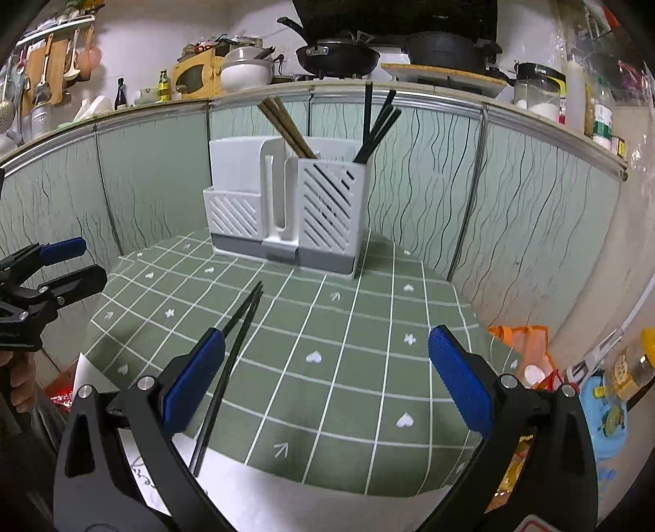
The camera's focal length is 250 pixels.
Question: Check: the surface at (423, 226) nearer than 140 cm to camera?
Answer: Yep.

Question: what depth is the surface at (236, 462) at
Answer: 14.5 cm.

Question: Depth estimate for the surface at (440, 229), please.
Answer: 59.1 cm.

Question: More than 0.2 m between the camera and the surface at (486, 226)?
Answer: Yep.

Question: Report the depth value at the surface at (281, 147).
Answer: 32.1 cm.

